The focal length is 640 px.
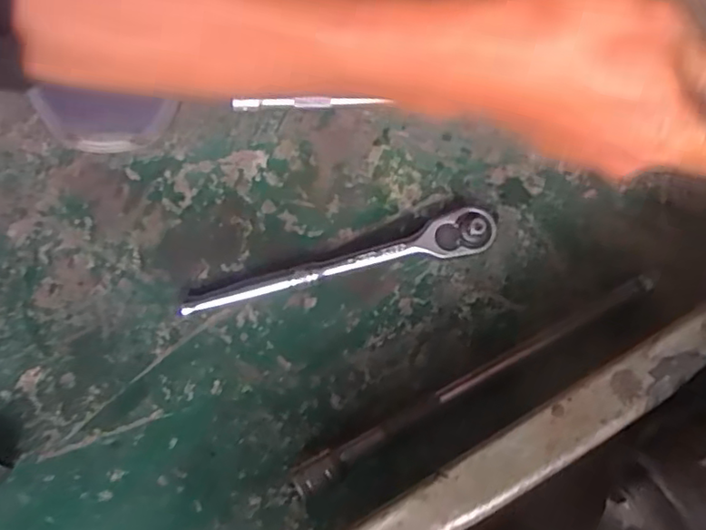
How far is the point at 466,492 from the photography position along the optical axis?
0.26 metres

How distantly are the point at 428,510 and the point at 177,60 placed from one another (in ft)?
0.65

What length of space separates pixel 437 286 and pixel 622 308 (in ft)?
0.38

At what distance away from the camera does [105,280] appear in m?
0.39

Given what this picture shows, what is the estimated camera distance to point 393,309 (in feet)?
1.28

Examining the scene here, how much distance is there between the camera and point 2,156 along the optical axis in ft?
1.33

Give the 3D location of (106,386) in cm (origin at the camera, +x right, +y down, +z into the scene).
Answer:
(-14.3, 7.0, 36.8)

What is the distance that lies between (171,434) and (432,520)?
0.566ft

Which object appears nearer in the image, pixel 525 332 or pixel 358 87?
pixel 358 87

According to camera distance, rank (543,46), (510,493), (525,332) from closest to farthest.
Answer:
1. (543,46)
2. (510,493)
3. (525,332)

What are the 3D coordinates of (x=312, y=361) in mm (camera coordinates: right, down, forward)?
(-24, 58, 383)

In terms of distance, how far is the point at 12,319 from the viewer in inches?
14.83

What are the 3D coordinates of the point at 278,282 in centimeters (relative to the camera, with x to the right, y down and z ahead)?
(-4.5, 1.1, 38.1)

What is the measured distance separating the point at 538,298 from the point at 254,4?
25.4 centimetres

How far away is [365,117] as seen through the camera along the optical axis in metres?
0.43

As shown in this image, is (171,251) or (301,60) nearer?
(301,60)

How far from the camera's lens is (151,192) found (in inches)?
15.93

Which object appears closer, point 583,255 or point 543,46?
point 543,46

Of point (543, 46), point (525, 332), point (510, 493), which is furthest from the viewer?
point (525, 332)

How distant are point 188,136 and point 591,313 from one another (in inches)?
11.09

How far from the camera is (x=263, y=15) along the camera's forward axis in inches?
8.99

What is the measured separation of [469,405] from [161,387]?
7.15 inches

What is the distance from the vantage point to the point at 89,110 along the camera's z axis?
1.216 feet
